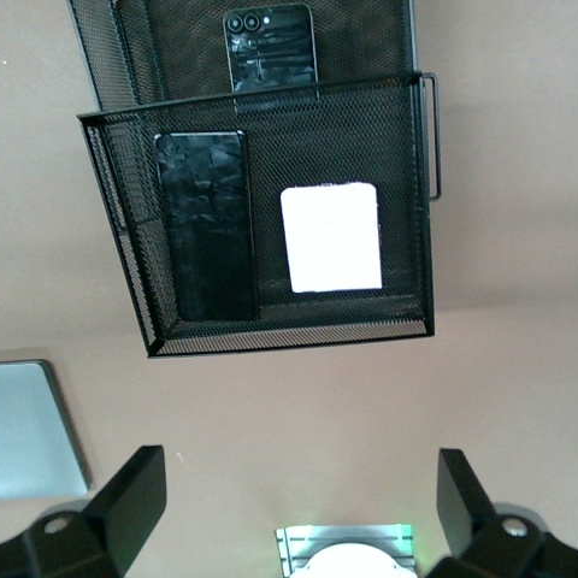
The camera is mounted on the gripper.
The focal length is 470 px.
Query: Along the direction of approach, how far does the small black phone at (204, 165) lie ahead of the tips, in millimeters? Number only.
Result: 216
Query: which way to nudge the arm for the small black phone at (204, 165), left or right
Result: left
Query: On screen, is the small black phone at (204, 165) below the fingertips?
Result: no
